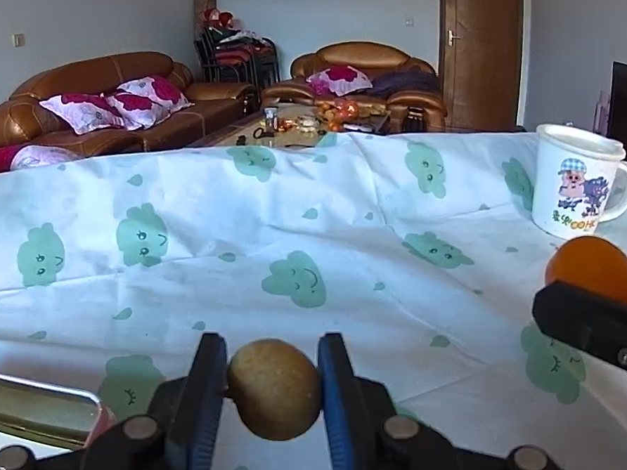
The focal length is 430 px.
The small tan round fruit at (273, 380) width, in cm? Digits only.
2
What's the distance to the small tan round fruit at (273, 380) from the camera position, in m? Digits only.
0.10
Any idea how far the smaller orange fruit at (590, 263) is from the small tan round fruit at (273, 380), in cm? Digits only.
11
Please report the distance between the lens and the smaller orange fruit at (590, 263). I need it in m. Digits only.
0.11
